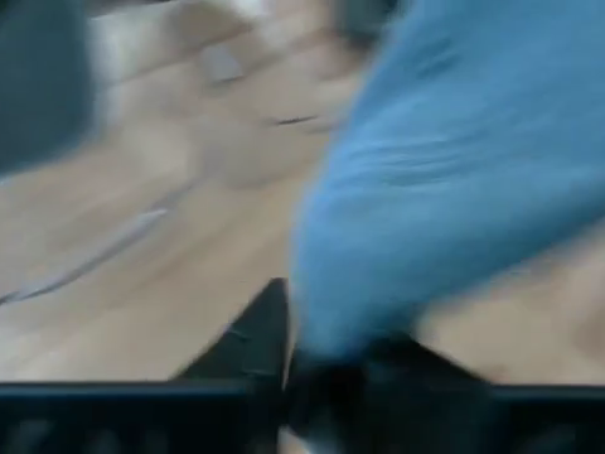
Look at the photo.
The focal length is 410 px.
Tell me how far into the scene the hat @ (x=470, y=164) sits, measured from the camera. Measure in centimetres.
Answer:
8.0cm.
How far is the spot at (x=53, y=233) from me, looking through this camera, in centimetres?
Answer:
27.9cm.
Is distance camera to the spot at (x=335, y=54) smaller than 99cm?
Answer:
Yes.
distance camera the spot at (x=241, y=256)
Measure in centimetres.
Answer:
31.8cm.
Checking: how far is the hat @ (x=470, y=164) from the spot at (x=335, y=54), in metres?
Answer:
0.383m.
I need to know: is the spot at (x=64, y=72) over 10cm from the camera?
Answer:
Yes.
